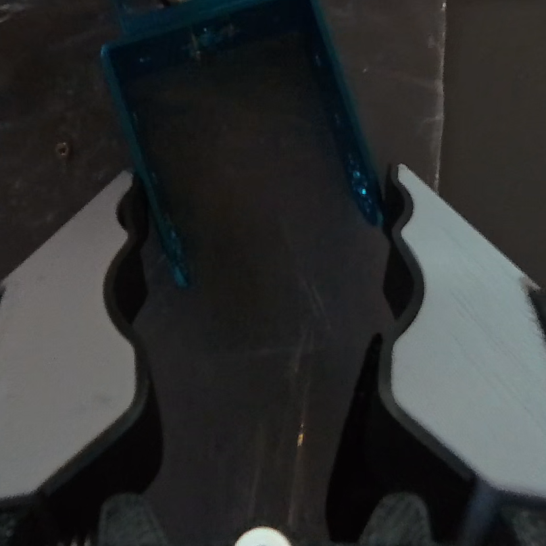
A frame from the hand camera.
Weighing the surface at column 175, row 331 against the surface at column 15, row 429 for camera distance, the nearer is the surface at column 15, row 429.
Out of the surface at column 208, row 30 and the surface at column 102, row 314, the one further from the camera is the surface at column 208, row 30.
The surface at column 474, row 75 lies at roughly 15.6 centimetres from the camera.
Seen from the camera, the surface at column 156, row 446 lies at a depth of 8.0 centimetres.
From the viewpoint of this photo, the surface at column 190, row 137 is 15.4 centimetres away.
